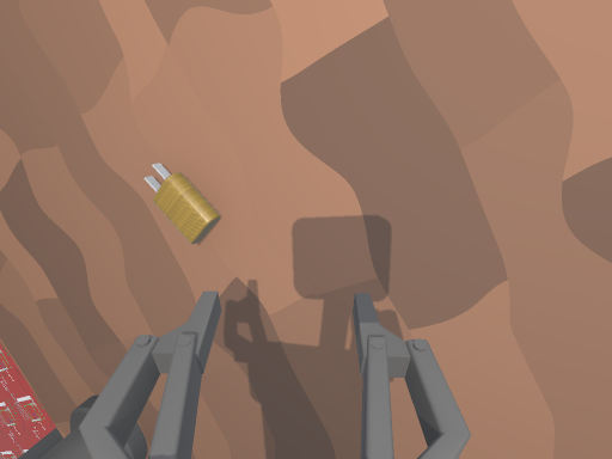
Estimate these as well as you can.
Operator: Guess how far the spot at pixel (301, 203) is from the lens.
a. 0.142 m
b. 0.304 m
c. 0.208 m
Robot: c. 0.208 m
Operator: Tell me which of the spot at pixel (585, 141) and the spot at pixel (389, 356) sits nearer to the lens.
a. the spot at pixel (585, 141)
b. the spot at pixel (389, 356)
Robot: b. the spot at pixel (389, 356)
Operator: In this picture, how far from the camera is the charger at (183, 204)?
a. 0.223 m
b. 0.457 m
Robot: a. 0.223 m
